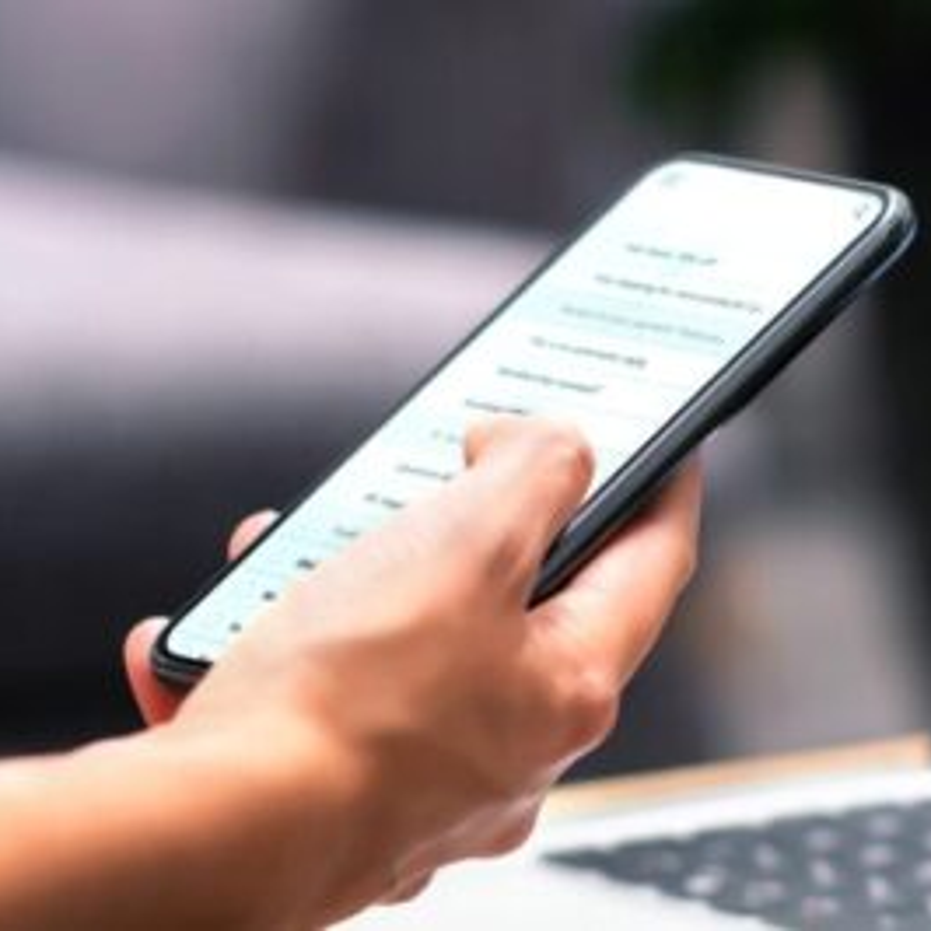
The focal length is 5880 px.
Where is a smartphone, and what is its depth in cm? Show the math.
Position in the image: (596, 362)
Endpoints: (152, 663), (897, 190)
Size in the image = sqrt((897 - 152)^2 + (663 - 190)^2) = 882 px
True size ≈ 14.5 cm
Distance = focal length * true size / size in the image = 5880 * 14.5 / 882 = 96.7 cm
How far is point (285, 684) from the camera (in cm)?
78.3
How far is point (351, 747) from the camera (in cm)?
78.2
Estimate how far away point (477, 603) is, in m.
0.812
